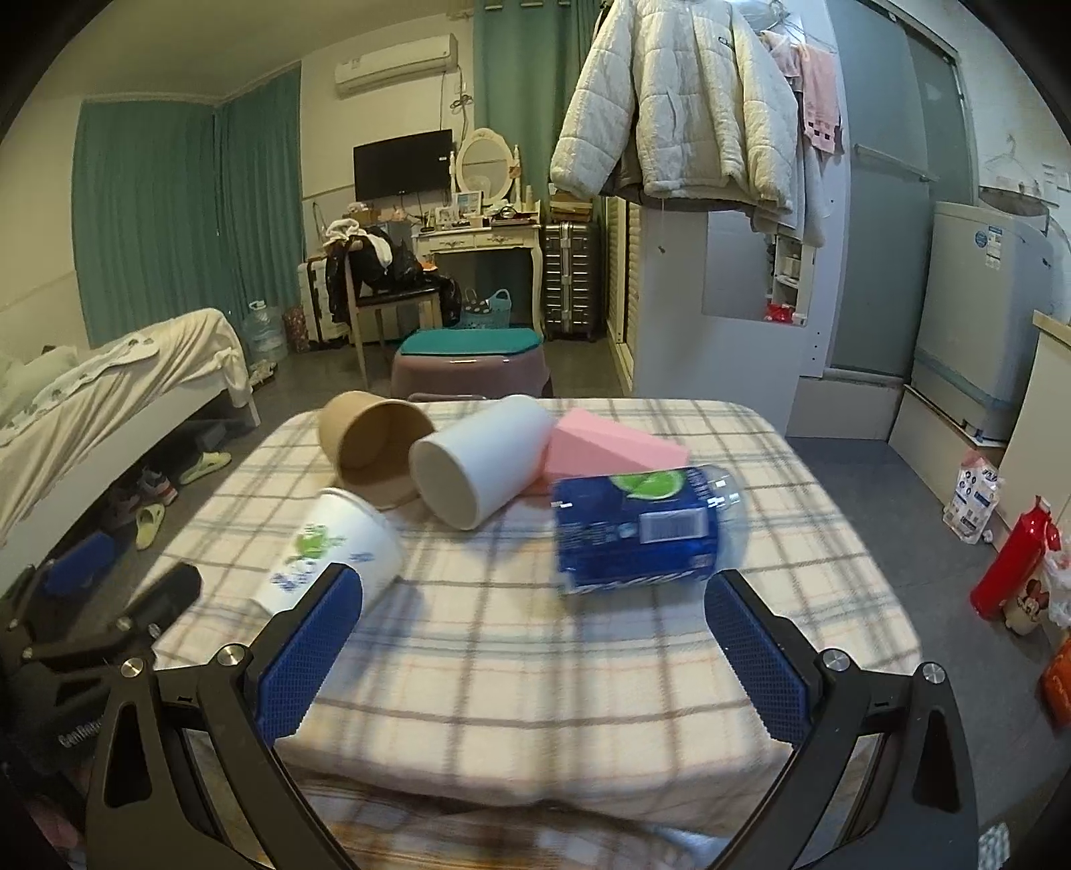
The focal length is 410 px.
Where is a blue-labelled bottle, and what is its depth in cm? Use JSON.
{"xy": [636, 529], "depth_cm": 20.4}
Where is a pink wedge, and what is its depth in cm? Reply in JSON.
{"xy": [610, 449], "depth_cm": 27.9}
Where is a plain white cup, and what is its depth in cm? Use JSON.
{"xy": [476, 459], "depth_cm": 26.3}
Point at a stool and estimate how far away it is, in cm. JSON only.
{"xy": [469, 365], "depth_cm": 76.7}
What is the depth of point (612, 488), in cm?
22.1
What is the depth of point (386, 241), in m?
1.762
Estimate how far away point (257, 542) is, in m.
0.273
